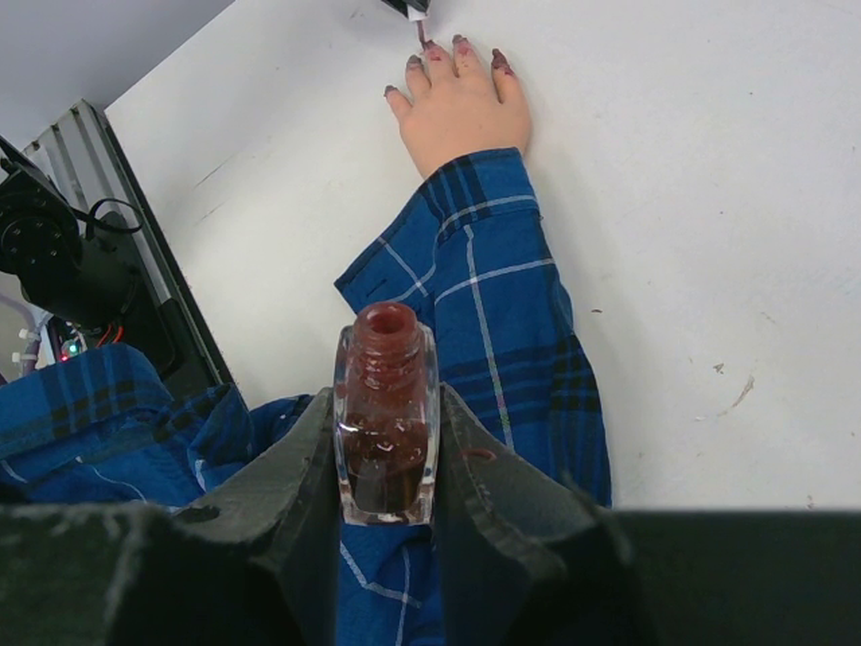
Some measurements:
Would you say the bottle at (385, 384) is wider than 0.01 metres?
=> yep
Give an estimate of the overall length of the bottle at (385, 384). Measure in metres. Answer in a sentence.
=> Based on the photo, the length of the bottle at (385, 384) is estimated at 0.05 metres.
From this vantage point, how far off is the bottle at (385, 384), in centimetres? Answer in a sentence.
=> Relative to the camera, the bottle at (385, 384) sits at a depth of 11 centimetres.
